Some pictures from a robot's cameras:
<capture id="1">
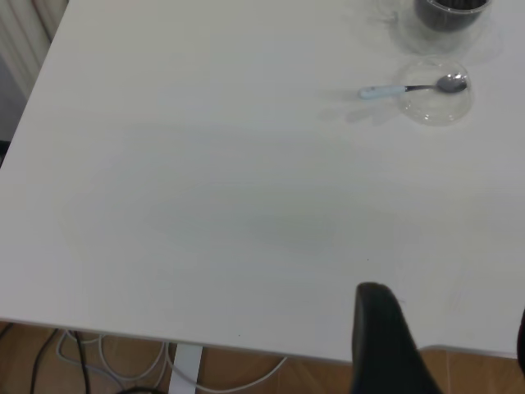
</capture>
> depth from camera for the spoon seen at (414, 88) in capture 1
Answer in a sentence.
I'd say 57.3 cm.
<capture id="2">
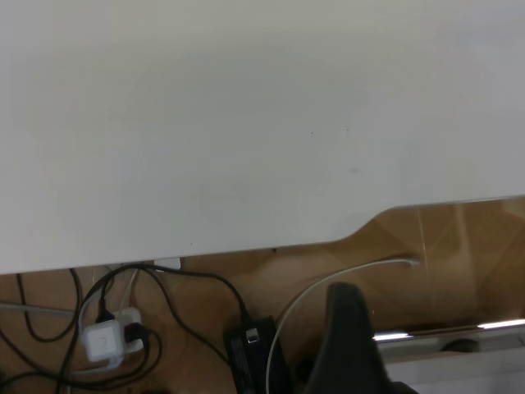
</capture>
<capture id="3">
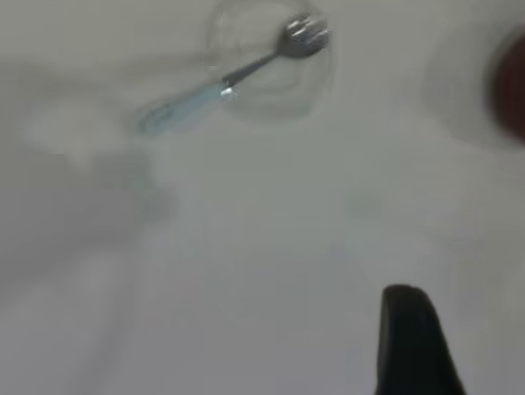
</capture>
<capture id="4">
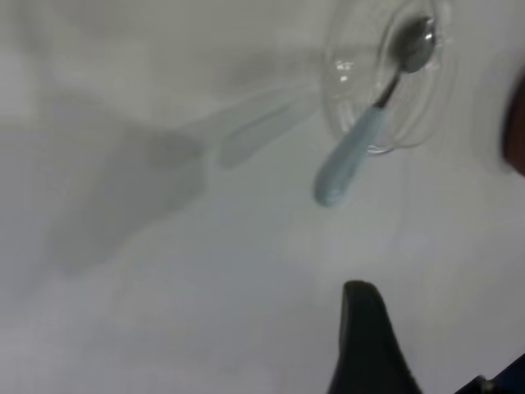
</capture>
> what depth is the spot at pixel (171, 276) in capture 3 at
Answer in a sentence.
The depth is 44.0 cm.
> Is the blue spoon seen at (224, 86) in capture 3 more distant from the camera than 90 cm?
no
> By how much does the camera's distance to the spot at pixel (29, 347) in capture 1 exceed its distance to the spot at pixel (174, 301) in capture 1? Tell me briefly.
About 89.7 cm.
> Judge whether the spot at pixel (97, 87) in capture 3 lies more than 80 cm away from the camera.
no
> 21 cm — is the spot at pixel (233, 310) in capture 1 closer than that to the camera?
no
